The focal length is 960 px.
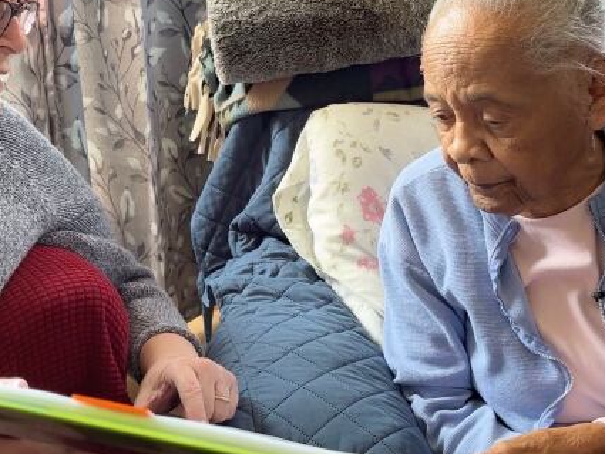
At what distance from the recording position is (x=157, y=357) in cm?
128

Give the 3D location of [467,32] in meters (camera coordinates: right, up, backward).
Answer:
(0.19, 0.22, -1.08)

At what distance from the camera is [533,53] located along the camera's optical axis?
1.07m

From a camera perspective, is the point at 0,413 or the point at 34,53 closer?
the point at 0,413

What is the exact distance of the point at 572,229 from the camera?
122 centimetres

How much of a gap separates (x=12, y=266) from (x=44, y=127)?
30.9 inches

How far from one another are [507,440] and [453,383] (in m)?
0.20

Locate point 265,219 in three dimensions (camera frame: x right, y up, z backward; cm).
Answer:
(-7, 1, -177)

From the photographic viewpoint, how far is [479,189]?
1.16m

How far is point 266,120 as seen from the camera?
5.97ft

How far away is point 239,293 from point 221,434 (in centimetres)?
100

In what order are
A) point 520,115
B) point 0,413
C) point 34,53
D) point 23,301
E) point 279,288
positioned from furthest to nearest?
point 34,53
point 279,288
point 23,301
point 520,115
point 0,413

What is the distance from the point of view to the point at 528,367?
1244mm

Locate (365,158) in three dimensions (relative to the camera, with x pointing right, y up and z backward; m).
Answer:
(0.11, 0.12, -1.65)

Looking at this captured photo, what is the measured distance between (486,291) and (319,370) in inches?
10.1

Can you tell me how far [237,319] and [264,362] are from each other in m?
0.18

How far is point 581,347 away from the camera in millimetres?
1237

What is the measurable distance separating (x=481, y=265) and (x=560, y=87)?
0.27 m

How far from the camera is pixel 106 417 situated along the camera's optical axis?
672 millimetres

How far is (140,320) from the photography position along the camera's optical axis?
53.9 inches

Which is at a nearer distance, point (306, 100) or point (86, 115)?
point (306, 100)

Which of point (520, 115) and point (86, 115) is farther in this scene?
point (86, 115)

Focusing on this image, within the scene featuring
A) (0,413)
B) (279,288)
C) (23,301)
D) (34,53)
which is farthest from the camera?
(34,53)
